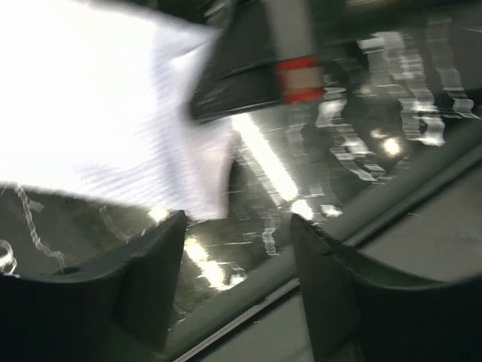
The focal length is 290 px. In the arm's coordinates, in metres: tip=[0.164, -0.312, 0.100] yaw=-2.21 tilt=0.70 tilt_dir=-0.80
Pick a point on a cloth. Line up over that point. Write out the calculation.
Cloth: at (98, 77)
Going straight down, the gripper lands at: (224, 187)
Offset right in the image ≈ -0.089 m
Offset up in the image ≈ 0.081 m
Image right, in the arm's axes = (cos(yaw), sin(yaw)) = (cos(-2.21), sin(-2.21)) = (-0.597, -0.803)
Image up, in the arm's axes = (-sin(yaw), cos(yaw)) = (0.803, -0.597)
Move = offset right × image right + offset up × image up = -0.089 × (-0.597, -0.803) + 0.081 × (0.803, -0.597) = (0.118, 0.023) m
Goal = tip + move = (0.164, -0.312) + (0.118, 0.023) = (0.282, -0.289) m
Length of the move = √(0.118² + 0.023²) = 0.120 m
Lined up before moving (within 0.02 m)? 0.120 ≥ 0.02, so no
